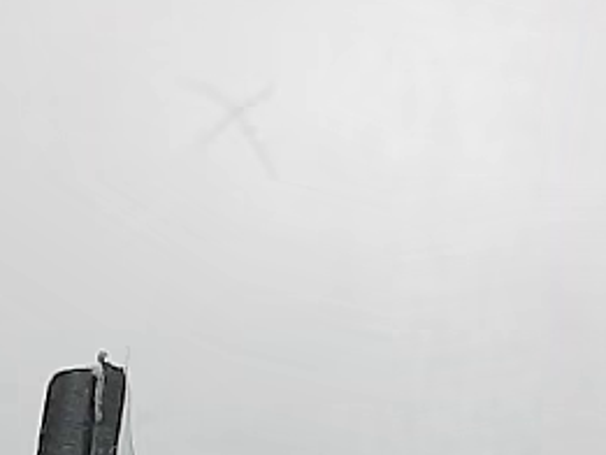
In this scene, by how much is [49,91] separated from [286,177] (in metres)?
0.046

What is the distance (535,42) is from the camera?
1.005 feet

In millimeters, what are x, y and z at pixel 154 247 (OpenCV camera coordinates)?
(-26, 4, 282)

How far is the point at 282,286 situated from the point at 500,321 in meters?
0.040

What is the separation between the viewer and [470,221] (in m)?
0.291

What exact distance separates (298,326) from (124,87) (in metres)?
0.054

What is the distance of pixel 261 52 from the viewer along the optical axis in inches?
11.71

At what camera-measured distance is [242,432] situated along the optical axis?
0.892 ft

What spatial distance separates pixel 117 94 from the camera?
29.1 centimetres

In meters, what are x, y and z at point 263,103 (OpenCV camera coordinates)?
(-0.007, -0.023, 0.294)

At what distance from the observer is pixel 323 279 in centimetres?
28.4

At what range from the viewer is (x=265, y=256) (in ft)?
0.931

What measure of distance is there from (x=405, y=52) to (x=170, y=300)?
0.217 feet

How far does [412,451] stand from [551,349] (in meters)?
0.032

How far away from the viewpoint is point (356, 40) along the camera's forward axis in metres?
0.301

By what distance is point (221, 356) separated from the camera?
276 millimetres

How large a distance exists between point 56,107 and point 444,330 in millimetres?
80

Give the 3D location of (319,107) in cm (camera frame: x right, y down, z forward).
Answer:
(0.3, -2.2, 29.5)
